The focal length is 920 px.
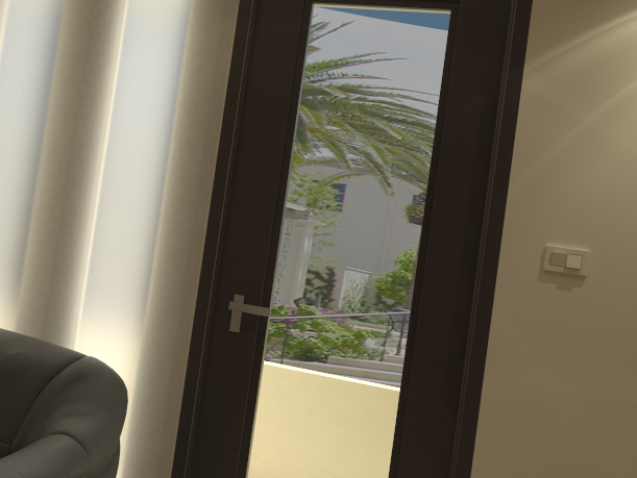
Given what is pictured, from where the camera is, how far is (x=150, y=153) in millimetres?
3330

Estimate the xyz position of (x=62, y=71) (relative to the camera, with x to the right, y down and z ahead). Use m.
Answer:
(-0.98, -0.64, 3.44)

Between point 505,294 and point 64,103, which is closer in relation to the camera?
point 505,294

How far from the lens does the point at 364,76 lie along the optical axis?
3.21 m

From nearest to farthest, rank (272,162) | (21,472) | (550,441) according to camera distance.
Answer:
(21,472), (550,441), (272,162)

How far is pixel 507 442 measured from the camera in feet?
9.85

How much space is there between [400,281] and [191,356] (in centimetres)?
79

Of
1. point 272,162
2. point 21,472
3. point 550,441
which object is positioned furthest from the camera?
point 272,162

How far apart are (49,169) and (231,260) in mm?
807

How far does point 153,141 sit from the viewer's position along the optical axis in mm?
3329

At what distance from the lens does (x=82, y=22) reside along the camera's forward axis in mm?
3421

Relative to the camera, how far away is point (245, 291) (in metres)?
3.26

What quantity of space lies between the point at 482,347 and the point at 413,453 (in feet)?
1.37

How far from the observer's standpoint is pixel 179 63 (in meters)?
3.31

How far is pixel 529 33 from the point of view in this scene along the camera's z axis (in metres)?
3.02

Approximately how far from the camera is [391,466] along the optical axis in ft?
10.3

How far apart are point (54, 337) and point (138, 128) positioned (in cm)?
84

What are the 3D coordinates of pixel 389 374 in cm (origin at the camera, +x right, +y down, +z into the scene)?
(23, 45, 316)

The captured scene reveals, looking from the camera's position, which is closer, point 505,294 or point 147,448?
point 505,294

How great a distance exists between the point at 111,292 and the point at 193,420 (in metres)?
0.55

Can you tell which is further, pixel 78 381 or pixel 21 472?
pixel 78 381

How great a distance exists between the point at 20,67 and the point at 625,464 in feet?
8.32

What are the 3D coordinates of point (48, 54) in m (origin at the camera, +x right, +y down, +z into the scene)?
(-1.04, -0.71, 3.46)
